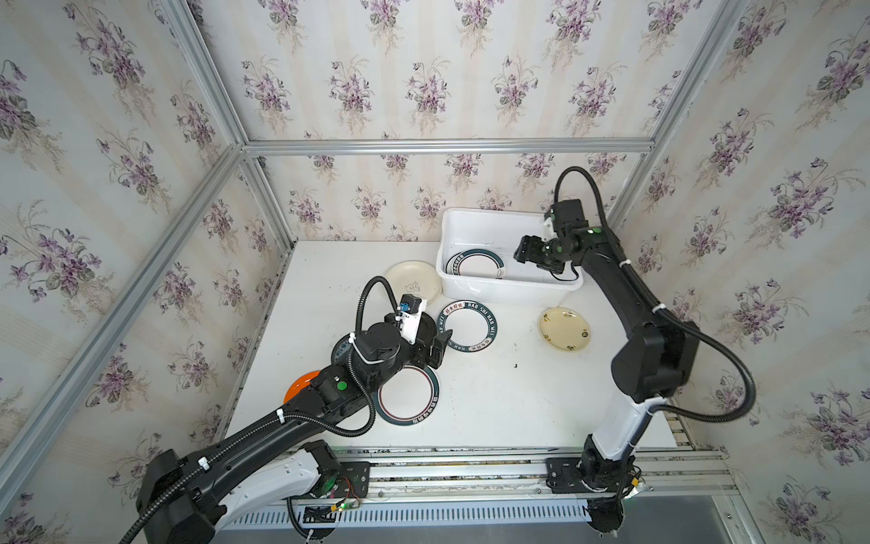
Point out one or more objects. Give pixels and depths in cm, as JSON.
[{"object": "aluminium frame", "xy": [649, 146], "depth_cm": 98.8}]
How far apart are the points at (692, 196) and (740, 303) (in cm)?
30.7
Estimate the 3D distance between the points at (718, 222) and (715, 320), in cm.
23.8
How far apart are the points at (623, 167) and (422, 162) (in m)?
0.650
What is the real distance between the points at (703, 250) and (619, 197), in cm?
37.3
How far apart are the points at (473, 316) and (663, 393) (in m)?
0.557
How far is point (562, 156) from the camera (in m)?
1.055
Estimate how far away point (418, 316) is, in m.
0.628
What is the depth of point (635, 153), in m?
1.036
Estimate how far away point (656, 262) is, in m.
1.020
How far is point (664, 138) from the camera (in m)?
0.956
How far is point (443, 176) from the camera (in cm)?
111.1
